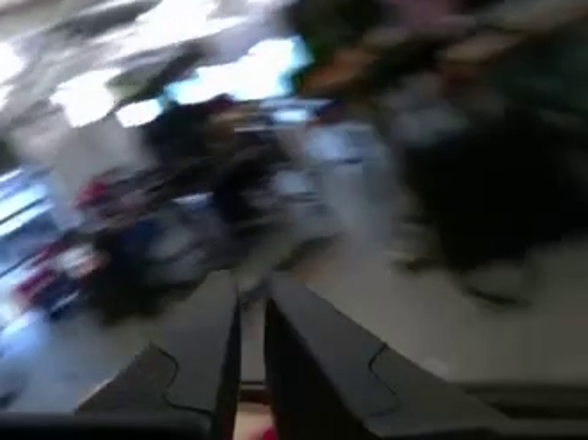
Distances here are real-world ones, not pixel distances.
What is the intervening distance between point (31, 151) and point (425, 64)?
2.896 m

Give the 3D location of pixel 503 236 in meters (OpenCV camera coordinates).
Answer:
(0.871, 0.068, 2.645)

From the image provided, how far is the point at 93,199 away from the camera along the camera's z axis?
4183 millimetres

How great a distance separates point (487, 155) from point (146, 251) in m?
2.504

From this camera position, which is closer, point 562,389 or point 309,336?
point 309,336

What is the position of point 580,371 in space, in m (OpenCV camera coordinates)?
(0.771, 0.415, 1.758)

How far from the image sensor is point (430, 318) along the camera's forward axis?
7.876ft

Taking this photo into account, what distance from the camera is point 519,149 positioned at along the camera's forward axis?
8.806ft

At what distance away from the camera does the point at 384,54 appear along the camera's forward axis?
3064mm

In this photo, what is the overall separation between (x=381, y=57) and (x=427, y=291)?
1238 millimetres

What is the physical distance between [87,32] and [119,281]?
6.027 ft

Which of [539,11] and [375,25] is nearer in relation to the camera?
[539,11]

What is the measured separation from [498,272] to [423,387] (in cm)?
254.4

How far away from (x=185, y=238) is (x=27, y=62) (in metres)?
1.689

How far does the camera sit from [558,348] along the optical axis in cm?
189.4

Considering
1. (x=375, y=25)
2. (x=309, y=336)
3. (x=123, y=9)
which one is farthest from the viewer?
(x=123, y=9)

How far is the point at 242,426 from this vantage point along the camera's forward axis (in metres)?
0.592

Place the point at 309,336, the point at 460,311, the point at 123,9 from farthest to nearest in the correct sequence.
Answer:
the point at 123,9, the point at 460,311, the point at 309,336

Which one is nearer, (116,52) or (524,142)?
(524,142)

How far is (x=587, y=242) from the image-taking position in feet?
7.783

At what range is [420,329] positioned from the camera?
236.4 cm

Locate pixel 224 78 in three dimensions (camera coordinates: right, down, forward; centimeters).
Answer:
(-47.0, -94.9, 384.0)

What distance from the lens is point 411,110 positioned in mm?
2950
